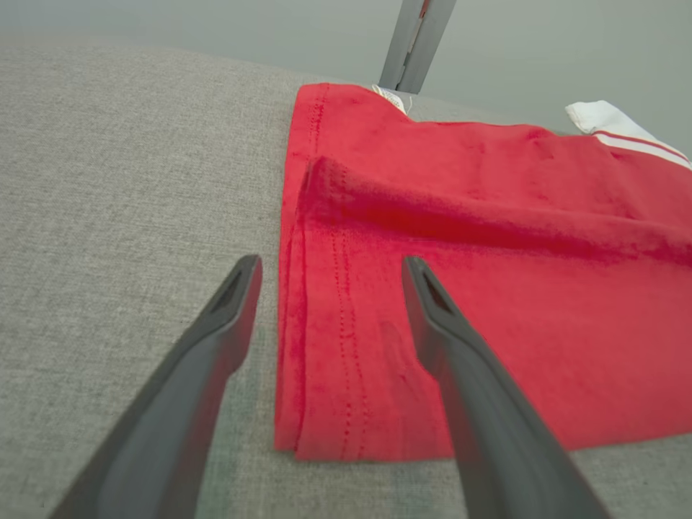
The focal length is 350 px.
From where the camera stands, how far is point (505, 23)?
1.763ft

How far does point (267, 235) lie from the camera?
0.500ft

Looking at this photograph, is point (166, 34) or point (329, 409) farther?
point (166, 34)

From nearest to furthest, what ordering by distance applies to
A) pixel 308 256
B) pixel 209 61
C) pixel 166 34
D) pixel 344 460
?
1. pixel 344 460
2. pixel 308 256
3. pixel 209 61
4. pixel 166 34

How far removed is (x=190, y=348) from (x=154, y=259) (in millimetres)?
76

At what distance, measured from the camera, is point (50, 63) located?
0.688ft

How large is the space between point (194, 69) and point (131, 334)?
217 mm

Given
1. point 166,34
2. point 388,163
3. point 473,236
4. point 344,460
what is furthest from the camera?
point 166,34

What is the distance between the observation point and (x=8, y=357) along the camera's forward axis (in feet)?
0.32

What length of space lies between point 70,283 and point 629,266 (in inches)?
9.89

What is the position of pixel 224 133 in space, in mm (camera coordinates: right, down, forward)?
(-69, -72, 194)

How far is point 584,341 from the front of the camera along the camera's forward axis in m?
0.15

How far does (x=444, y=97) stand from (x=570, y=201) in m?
0.48

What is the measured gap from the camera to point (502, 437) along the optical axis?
62 mm

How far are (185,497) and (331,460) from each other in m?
0.05

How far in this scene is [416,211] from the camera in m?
0.16

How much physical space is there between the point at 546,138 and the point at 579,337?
0.523 ft

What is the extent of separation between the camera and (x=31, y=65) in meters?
0.20

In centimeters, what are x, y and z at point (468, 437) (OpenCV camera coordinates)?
(2.3, 3.3, 6.8)

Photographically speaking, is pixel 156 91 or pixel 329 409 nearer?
pixel 329 409

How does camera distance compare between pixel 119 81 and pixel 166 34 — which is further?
pixel 166 34

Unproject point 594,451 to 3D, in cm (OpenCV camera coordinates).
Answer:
(8.9, 6.9, 13.0)

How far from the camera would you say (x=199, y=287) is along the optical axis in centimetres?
12.9
